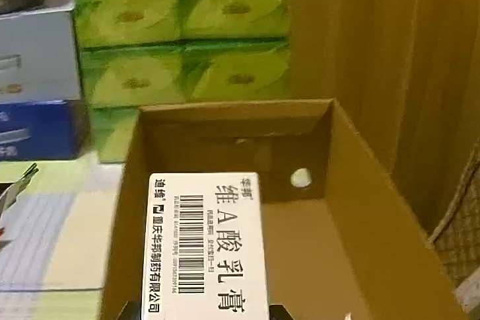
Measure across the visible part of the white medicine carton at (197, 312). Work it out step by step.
True size ≈ 3.6 cm
Edge pixels: (140, 316), (269, 308)
Size in the image = √((269 - 140)² + (316 - 308)²) = 129 px
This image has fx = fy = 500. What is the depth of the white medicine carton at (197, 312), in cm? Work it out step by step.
Depth = focal length × true size / size in the image = 500 × 3.6 / 129 = 14.0 cm
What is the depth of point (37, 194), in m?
0.629
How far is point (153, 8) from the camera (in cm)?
57.7
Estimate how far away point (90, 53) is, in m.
0.608
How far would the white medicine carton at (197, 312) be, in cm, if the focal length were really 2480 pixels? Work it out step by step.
Depth = focal length × true size / size in the image = 2480 × 3.6 / 129 = 69.2 cm
